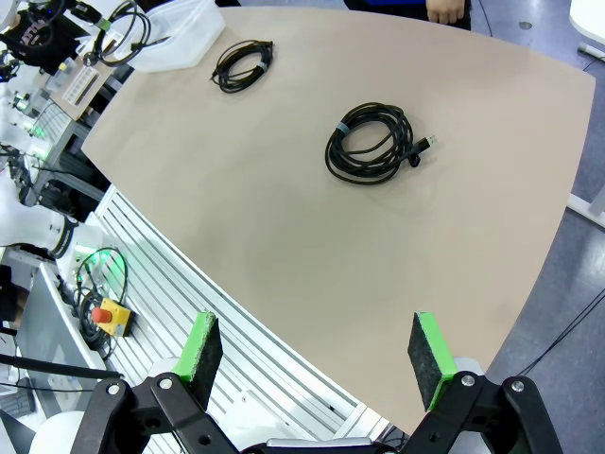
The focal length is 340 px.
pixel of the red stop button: (102, 312)
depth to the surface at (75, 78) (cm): 160.4
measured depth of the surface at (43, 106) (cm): 193.4
